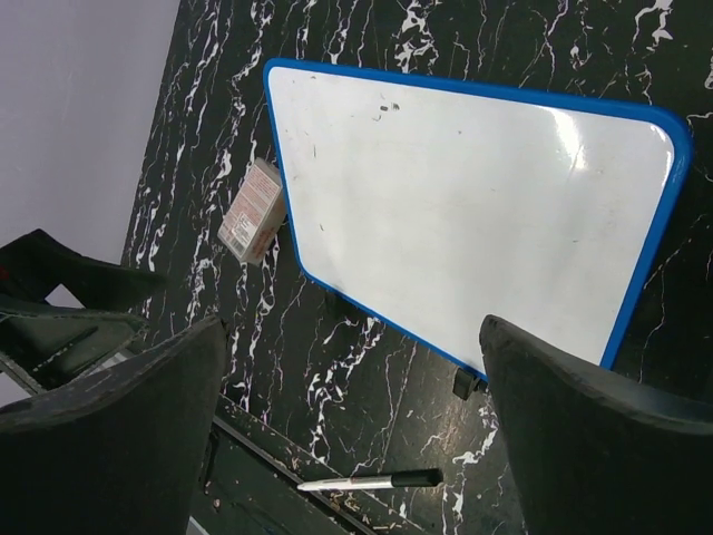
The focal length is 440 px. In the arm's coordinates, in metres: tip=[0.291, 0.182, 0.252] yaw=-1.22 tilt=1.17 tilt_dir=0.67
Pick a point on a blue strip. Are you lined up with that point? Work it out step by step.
Blue strip: at (662, 117)
Where the gripper would land if lowered straight down: (544, 344)
Offset right in the picture: about 0.094 m
Offset up in the picture: about 0.086 m
Picture right, in the arm's axes = (cos(yaw), sin(yaw)) = (cos(-1.22), sin(-1.22)) = (0.344, -0.939)
Picture up, in the arm's axes = (-sin(yaw), cos(yaw)) = (0.939, 0.344)
Move = offset right * picture right + offset up * picture up = 0.094 * (0.344, -0.939) + 0.086 * (0.939, 0.344) = (0.113, -0.059) m
Target = tip + move = (0.291, 0.182) + (0.113, -0.059) = (0.404, 0.123) m
Length of the move = sqrt(0.113^2 + (-0.059)^2) = 0.127 m
Lined up (within 0.02 m)? 0.127 >= 0.02, so no
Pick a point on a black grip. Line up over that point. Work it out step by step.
Black grip: at (419, 478)
Where the gripper would land if lowered straight down: (544, 344)
Offset right in the picture: about -0.116 m
Offset up in the picture: about -0.113 m
Picture right, in the arm's axes = (cos(yaw), sin(yaw)) = (cos(-1.22), sin(-1.22)) = (0.344, -0.939)
Picture up, in the arm's axes = (-sin(yaw), cos(yaw)) = (0.939, 0.344)
Move = offset right * picture right + offset up * picture up = -0.116 * (0.344, -0.939) + (-0.113) * (0.939, 0.344) = (-0.146, 0.070) m
Target = tip + move = (0.291, 0.182) + (-0.146, 0.070) = (0.145, 0.252) m
Length of the move = sqrt((-0.146)^2 + 0.070^2) = 0.162 m
Already lined up (within 0.02 m)? 0.162 >= 0.02, so no
